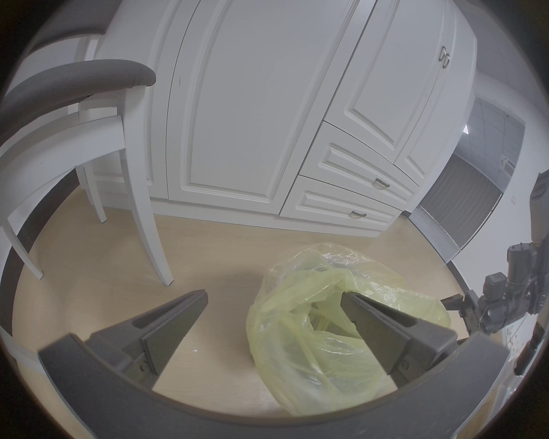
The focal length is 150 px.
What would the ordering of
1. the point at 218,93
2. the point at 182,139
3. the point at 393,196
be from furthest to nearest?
the point at 393,196, the point at 182,139, the point at 218,93

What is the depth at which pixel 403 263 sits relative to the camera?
797mm

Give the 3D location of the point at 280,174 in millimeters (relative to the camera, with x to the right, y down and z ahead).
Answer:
(20, -144, 461)

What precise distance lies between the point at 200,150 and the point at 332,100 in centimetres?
38.9

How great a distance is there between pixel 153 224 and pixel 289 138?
0.385 m

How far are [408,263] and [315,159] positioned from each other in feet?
3.524

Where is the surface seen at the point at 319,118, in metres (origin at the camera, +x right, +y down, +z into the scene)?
(0.126, -0.284, 0.353)

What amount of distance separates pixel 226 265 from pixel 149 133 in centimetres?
44.0

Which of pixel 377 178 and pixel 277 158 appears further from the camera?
pixel 377 178

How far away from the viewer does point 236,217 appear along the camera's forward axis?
55.6 centimetres

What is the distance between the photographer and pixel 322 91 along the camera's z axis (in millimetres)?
301

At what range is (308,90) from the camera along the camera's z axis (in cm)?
29.7

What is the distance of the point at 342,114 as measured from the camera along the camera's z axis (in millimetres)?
351

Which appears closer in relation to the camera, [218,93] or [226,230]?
[218,93]

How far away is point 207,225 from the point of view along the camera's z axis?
1.730 ft

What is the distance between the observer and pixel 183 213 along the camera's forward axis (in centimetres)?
49.2

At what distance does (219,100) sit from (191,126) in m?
0.096

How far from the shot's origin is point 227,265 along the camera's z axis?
17.25 inches

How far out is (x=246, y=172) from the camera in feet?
1.421

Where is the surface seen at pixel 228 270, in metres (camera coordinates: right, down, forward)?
(-0.139, 0.153, 0.425)

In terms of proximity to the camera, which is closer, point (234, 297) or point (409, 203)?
point (234, 297)

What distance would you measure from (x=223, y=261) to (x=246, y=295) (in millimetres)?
129

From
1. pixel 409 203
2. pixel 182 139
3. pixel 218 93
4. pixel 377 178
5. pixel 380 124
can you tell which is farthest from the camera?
pixel 409 203
